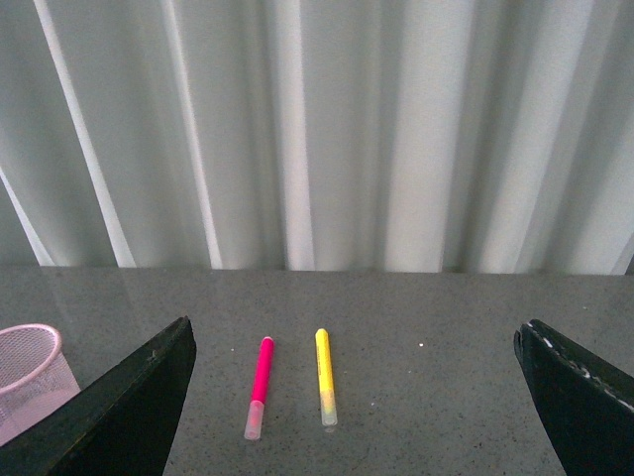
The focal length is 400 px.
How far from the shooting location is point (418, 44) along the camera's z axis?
478 millimetres

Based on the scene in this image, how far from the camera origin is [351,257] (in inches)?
26.70

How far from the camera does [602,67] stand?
504 millimetres

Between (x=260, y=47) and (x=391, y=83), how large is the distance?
18.3 cm

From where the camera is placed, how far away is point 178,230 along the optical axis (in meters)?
0.695

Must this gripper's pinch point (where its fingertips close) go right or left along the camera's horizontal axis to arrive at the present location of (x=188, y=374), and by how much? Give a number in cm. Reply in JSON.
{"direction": "left", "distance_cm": 3.9}

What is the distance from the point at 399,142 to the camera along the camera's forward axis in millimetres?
555

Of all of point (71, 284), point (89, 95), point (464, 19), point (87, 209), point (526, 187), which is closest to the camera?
point (464, 19)

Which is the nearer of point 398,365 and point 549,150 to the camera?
point 398,365

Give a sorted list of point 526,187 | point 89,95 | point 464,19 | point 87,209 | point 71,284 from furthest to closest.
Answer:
point 87,209
point 71,284
point 526,187
point 89,95
point 464,19

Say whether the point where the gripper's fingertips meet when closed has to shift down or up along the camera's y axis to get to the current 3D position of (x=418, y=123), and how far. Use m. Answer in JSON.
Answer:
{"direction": "up", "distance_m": 0.182}

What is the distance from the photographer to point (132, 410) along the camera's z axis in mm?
73

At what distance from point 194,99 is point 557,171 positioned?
51.8cm

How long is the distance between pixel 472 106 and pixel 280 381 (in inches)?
17.27

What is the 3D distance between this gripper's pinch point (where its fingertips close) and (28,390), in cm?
34.6

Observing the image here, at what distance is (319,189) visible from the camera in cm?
57.5

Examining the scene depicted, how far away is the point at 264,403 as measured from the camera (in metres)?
0.420

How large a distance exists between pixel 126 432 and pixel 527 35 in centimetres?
58.5

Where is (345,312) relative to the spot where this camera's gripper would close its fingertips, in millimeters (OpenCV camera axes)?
(31, 76, 455)

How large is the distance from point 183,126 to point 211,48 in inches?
4.31

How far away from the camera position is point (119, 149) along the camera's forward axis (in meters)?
0.573

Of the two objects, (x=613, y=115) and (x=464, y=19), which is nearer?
(x=464, y=19)

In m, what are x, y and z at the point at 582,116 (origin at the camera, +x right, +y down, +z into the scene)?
(0.366, -0.174, 0.539)

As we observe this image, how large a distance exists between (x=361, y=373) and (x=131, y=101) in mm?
484

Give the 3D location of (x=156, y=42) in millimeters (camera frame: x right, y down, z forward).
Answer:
(-220, -273, 533)

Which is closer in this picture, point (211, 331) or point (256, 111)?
point (211, 331)

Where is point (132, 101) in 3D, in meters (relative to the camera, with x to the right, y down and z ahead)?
(-0.264, -0.201, 0.559)
